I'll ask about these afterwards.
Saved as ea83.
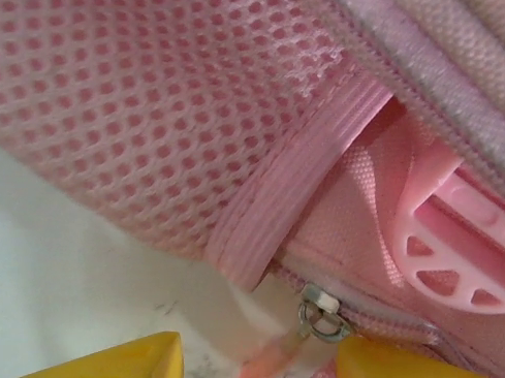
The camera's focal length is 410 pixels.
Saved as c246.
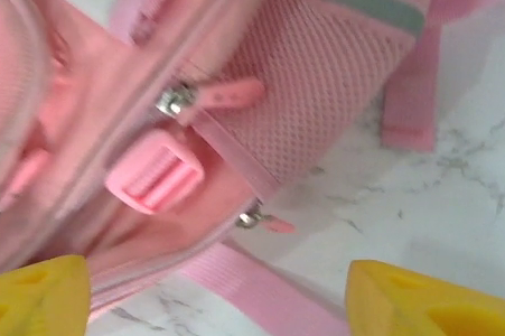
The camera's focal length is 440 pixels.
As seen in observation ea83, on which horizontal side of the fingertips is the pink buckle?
Right
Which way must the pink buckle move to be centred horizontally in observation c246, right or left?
Right
